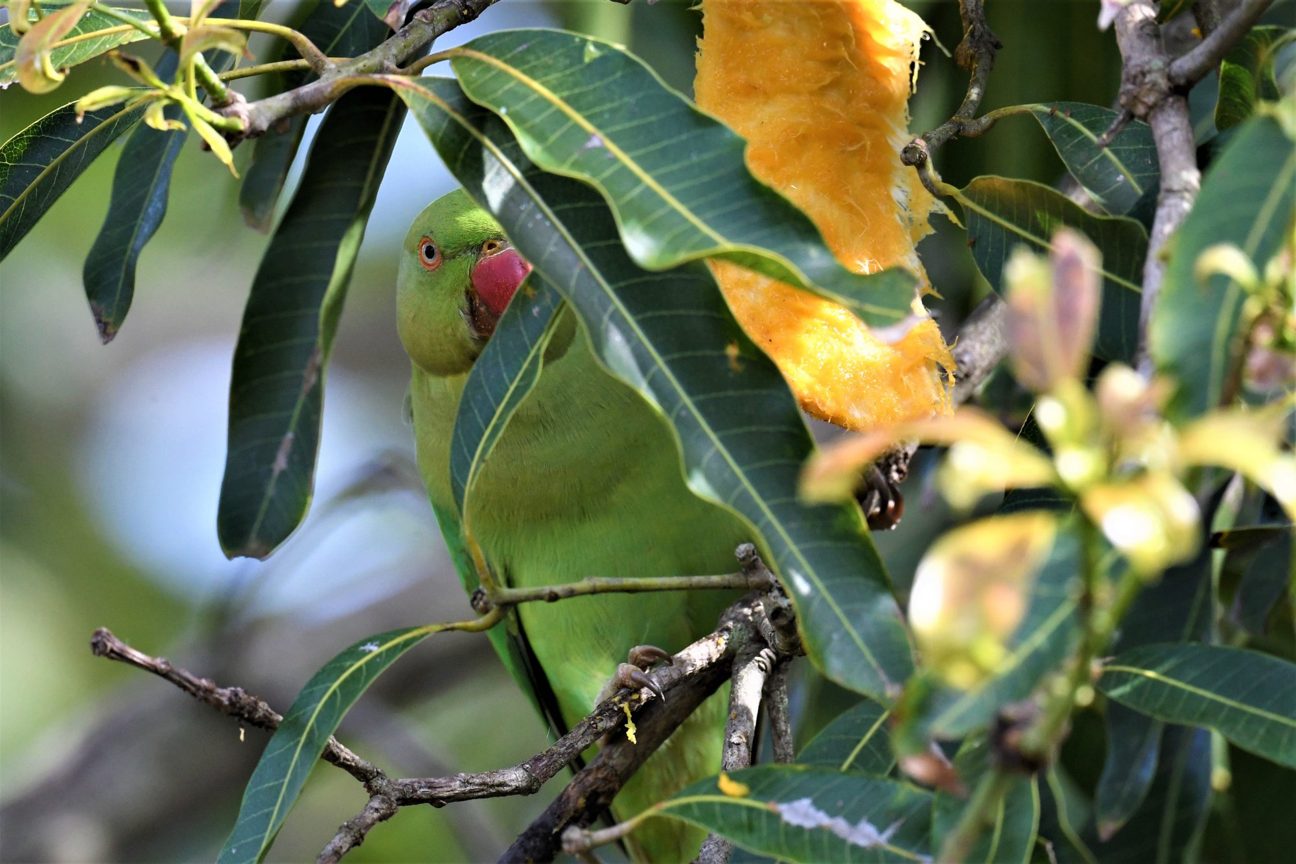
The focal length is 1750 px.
Question: How far back from the lens is the dark green leaf @ (685, 388)?
Options: 0.364m | 0.123m | 0.254m | 0.177m
Answer: 0.364m

